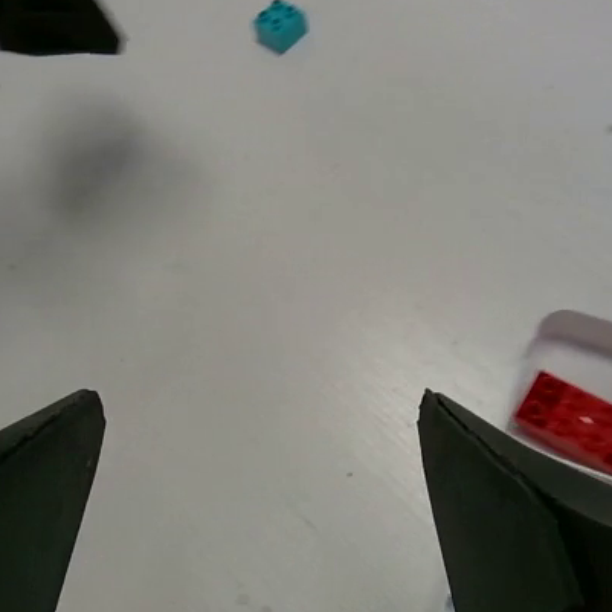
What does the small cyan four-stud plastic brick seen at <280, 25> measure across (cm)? approx. 3.9 cm
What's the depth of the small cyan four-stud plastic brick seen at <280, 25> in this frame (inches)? approx. 18.7 in
